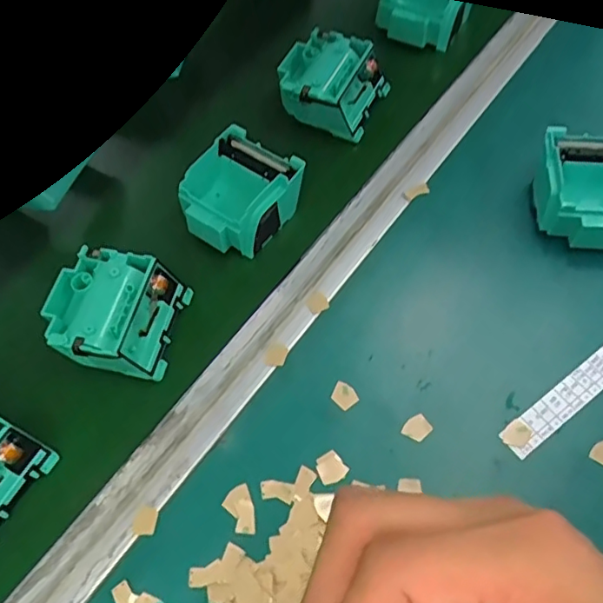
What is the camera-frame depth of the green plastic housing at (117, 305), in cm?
39.3
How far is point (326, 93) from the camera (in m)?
0.466
